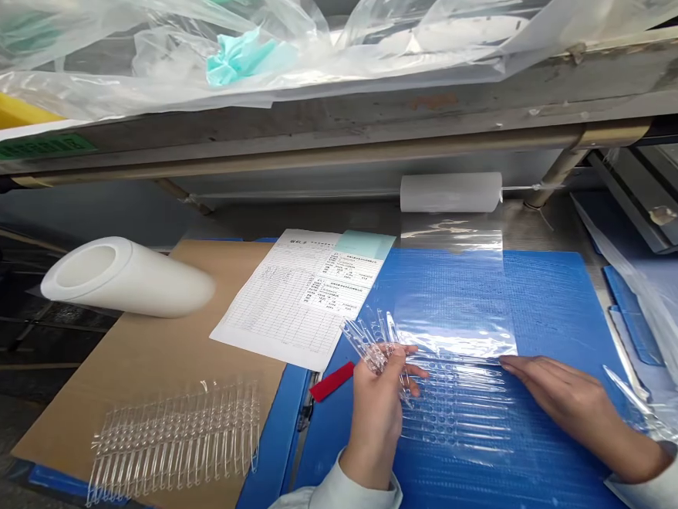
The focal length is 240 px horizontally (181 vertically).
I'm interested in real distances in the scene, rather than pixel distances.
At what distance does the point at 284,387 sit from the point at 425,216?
42.5 cm

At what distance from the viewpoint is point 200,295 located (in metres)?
0.453

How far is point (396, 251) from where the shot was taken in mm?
431

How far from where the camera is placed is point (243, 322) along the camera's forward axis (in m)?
0.419

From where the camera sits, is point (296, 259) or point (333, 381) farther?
point (296, 259)

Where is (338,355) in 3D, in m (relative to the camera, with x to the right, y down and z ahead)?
(0.000, 0.194, 0.351)

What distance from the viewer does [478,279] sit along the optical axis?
1.180 ft

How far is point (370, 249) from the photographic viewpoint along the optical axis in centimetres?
44.6

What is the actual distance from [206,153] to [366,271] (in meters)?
0.299

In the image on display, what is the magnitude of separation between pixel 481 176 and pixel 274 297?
441mm

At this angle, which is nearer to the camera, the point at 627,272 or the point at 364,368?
the point at 364,368

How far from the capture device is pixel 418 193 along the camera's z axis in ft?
1.341

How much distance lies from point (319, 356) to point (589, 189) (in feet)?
1.989

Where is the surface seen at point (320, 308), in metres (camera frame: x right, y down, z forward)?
(-0.029, 0.116, 0.399)

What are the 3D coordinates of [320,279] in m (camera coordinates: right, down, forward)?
(-0.031, 0.057, 0.431)

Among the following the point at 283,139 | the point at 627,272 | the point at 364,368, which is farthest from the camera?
the point at 627,272

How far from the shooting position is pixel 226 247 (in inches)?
21.83

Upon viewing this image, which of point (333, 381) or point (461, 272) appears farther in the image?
point (461, 272)

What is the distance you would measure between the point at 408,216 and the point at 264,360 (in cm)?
39.9

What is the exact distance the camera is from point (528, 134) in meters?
0.153

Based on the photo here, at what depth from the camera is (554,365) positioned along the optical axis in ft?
0.759

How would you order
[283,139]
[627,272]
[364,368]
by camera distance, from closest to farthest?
1. [283,139]
2. [364,368]
3. [627,272]

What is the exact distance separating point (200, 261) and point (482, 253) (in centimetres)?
55.4
